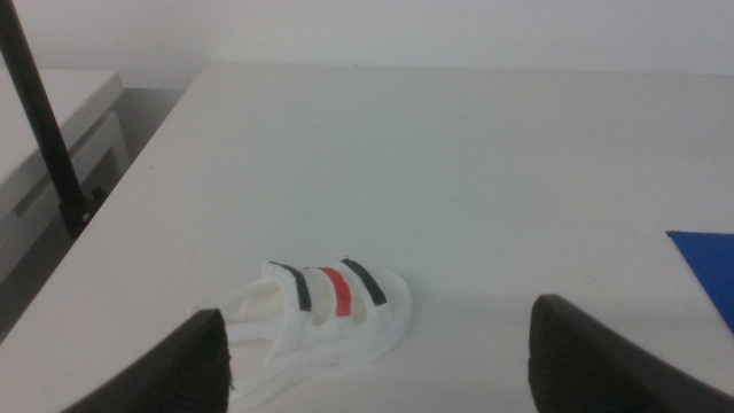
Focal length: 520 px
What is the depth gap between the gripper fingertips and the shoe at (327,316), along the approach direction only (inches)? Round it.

5

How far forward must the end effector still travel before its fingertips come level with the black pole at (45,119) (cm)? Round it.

32

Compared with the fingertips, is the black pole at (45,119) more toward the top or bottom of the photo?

top

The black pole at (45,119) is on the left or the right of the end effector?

left

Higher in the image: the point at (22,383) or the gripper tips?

the gripper tips

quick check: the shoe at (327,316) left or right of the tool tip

left

